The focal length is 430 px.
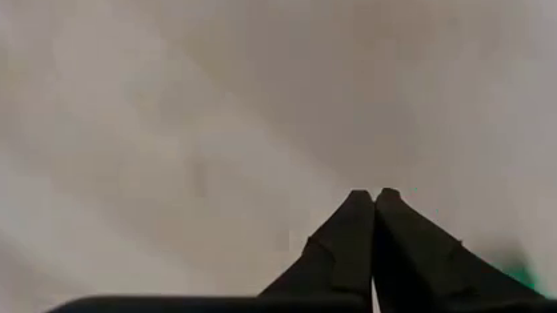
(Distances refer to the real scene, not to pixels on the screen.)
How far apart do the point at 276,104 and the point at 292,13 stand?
1.39 inches

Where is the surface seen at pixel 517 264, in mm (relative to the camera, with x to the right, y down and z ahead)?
(108, 49, 186)

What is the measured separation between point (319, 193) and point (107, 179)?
0.304 ft

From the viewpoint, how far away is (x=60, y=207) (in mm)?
213

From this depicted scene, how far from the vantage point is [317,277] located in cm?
6.3

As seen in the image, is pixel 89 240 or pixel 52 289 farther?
pixel 52 289

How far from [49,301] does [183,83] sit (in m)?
0.16

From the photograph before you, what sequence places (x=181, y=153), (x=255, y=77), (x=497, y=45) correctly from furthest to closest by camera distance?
(x=181, y=153), (x=255, y=77), (x=497, y=45)

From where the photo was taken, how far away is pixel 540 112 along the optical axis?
14.8 cm

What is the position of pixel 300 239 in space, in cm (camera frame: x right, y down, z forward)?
(1.1, 3.7, 19.9)

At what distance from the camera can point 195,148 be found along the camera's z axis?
0.602 feet

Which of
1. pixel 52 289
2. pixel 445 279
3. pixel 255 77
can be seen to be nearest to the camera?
pixel 445 279

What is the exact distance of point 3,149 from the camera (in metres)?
0.20

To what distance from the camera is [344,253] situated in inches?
2.76

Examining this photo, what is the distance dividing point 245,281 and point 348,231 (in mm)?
150

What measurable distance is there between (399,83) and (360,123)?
22 millimetres

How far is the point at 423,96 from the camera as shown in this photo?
15.4cm

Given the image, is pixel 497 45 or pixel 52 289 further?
pixel 52 289

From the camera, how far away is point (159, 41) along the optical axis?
0.16 metres

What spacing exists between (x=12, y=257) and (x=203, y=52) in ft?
0.51

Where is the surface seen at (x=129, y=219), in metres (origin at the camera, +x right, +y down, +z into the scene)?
(-0.067, 0.028, 0.210)

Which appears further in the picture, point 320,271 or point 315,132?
point 315,132

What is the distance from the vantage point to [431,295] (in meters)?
0.06
